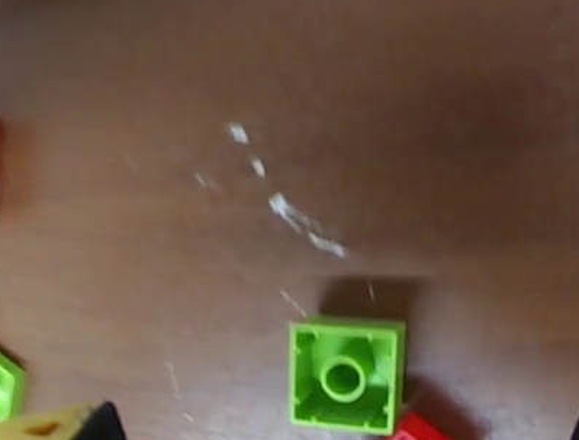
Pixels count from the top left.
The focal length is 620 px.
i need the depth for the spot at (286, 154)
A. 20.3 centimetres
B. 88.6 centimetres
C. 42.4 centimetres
A
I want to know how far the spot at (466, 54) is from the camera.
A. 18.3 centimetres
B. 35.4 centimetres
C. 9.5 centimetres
A
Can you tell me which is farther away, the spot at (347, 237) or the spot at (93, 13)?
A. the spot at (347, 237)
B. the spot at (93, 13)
B
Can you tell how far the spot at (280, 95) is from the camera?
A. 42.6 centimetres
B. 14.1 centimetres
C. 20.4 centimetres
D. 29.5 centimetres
C
